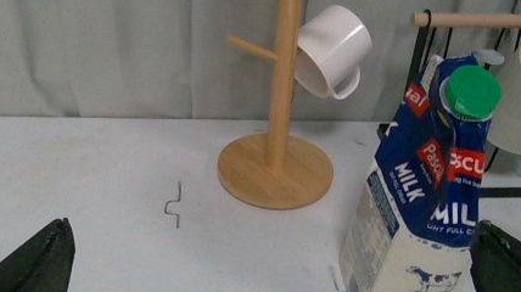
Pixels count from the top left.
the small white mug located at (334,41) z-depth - 455 millimeters
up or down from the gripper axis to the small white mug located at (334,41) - Down
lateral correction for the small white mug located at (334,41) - Right
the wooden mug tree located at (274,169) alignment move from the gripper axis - 51 millimeters to the right, then 233 millimeters down
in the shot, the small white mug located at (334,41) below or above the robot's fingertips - Above
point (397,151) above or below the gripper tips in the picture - Above
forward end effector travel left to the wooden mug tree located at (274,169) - 344 millimeters
